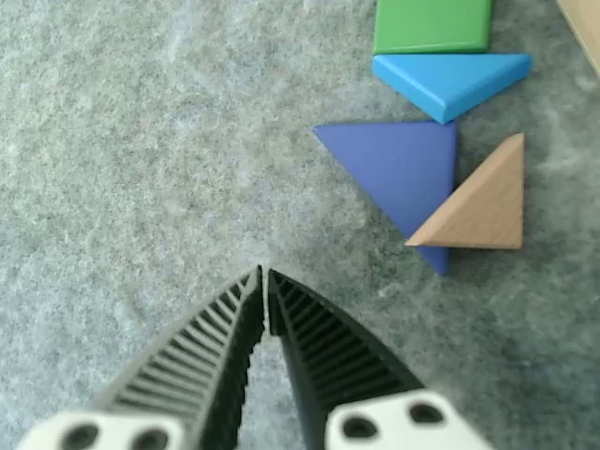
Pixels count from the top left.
Q1. Give me the depth of the wood-coloured triangle at pixel <483, 201>. Reply in plain English.
A1. The distance between the lens and the wood-coloured triangle at pixel <483, 201> is 11.5 cm.

Q2. the depth at the dark blue triangle at pixel <398, 169>? Reply in plain English.
A2. Looking through the camera, the dark blue triangle at pixel <398, 169> is about 12.7 cm away.

Q3. Give me the depth of the point at <500, 53>. Reply in plain English.
A3. The distance from the camera to the point at <500, 53> is 12.7 cm.

